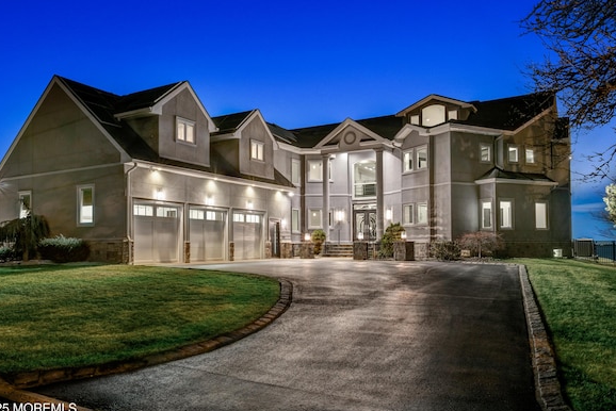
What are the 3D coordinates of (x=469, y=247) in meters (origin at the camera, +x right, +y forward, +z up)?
(8.52, 26.89, -2.22)

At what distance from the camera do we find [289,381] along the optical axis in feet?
21.6

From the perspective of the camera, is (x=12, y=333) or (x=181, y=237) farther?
(x=181, y=237)

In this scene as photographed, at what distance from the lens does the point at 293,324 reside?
9730 millimetres

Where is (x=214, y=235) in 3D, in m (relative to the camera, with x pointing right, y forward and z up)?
(-4.63, 25.40, -1.51)

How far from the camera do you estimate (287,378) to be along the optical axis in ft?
22.0

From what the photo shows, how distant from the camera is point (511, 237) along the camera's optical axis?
92.3 feet

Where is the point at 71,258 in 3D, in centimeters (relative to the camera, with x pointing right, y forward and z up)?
(-960, 2084, -214)

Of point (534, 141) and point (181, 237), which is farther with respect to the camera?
point (534, 141)

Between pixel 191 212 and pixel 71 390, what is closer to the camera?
pixel 71 390

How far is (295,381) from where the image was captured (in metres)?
6.57

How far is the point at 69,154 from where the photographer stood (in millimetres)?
22567

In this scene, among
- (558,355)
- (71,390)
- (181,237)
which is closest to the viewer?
(71,390)

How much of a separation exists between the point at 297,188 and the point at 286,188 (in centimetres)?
303

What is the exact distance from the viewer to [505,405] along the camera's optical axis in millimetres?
5671

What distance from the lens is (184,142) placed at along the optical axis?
24.0m

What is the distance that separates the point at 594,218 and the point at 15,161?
102ft

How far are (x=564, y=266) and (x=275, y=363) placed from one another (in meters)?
17.4

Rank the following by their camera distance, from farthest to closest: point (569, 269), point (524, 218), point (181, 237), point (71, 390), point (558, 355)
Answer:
point (524, 218), point (181, 237), point (569, 269), point (558, 355), point (71, 390)

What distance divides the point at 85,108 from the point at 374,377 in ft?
64.7

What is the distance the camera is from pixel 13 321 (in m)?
9.42

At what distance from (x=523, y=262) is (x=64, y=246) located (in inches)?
783

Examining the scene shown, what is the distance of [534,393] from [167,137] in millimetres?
19939
